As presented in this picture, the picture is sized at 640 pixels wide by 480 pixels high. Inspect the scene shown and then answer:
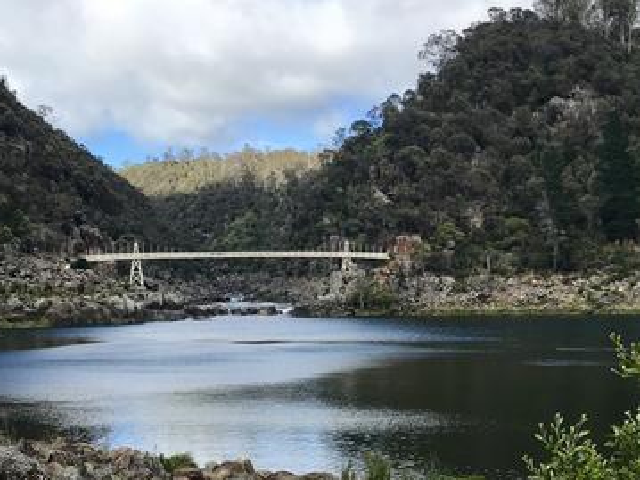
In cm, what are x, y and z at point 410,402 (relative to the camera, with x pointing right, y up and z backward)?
(498, -890, -4804)

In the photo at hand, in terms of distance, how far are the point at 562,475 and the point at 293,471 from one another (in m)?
23.3

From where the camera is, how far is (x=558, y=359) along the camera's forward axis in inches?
2632

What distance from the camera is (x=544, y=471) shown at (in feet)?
33.3

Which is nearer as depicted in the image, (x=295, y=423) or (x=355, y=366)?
(x=295, y=423)

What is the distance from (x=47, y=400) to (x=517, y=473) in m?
30.4

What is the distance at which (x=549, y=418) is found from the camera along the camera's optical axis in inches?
1606

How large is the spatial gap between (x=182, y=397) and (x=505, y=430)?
21.8 meters

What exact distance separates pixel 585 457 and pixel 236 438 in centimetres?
3131

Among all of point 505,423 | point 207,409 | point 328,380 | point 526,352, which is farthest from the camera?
point 526,352

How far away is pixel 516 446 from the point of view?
35476mm

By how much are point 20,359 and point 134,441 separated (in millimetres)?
40457

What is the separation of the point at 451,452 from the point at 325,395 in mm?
18137

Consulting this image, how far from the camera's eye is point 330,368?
6657 cm

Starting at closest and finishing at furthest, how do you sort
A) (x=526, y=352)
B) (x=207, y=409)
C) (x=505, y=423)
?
(x=505, y=423)
(x=207, y=409)
(x=526, y=352)

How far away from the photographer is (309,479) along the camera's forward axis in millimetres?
26498

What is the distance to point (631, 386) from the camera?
51.9 m

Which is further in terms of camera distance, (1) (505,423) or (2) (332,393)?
(2) (332,393)

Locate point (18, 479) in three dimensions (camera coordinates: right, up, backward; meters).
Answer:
(-5.29, -4.20, -15.37)

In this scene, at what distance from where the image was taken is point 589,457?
31.7ft

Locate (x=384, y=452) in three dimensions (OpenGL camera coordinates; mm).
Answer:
(2548, -8426, -34741)

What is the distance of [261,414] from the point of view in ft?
151

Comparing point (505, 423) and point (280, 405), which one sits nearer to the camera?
point (505, 423)
